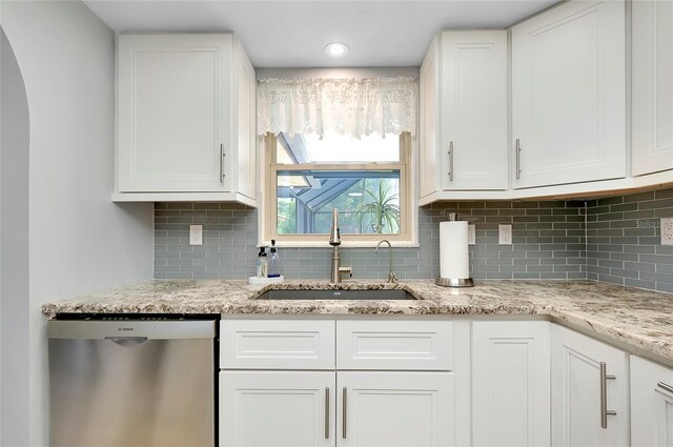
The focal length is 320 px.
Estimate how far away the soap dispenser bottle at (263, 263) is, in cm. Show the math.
Edges: (264, 246), (262, 277)
Physical span ≈ 18.3 cm
Apparent span = √((264 − 262)² + (277 − 246)²) = 31 px
Depth = focal length × physical span ÷ apparent span = 320 × 18.3 ÷ 31 = 188.9 cm
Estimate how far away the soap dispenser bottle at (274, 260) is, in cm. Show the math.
Edges: (274, 239), (274, 276)
Physical span ≈ 23.5 cm
Apparent span = 276 − 239 = 37 px
Depth = focal length × physical span ÷ apparent span = 320 × 23.5 ÷ 37 = 203.2 cm
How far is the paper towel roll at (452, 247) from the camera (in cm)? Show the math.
Edges: (454, 220), (454, 282)
Physical span ≈ 33.0 cm
Apparent span = 282 − 220 = 62 px
Depth = focal length × physical span ÷ apparent span = 320 × 33.0 ÷ 62 = 170.3 cm
